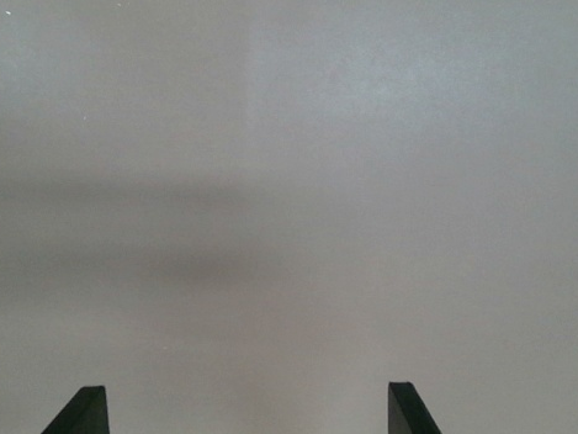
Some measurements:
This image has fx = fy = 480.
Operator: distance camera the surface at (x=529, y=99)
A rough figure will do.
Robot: 582mm
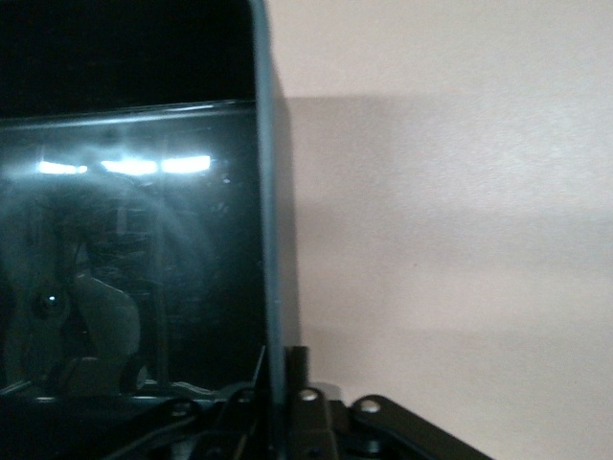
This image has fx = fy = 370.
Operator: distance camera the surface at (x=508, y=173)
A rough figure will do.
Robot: 197mm
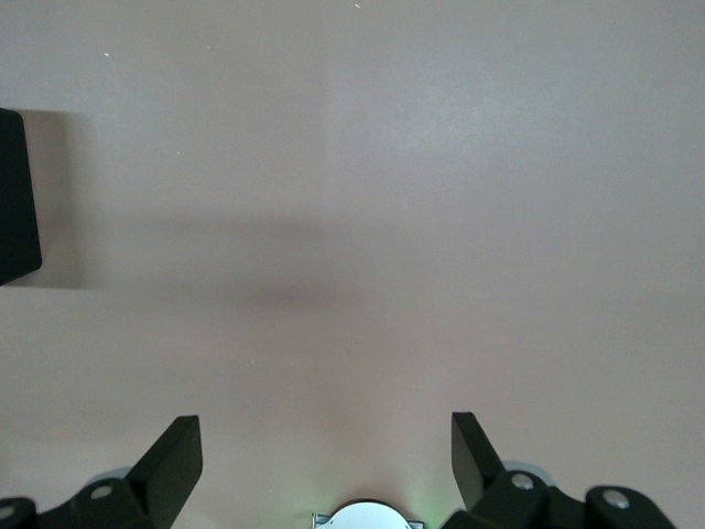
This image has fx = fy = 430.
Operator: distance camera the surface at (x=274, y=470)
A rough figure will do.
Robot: 710mm
